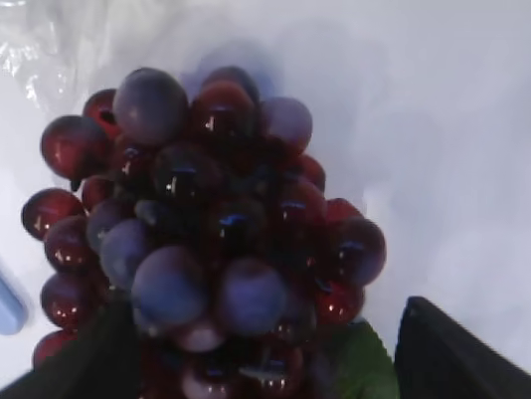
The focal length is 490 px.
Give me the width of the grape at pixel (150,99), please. Around 1.9 centimetres.
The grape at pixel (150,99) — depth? Around 12.4 centimetres.
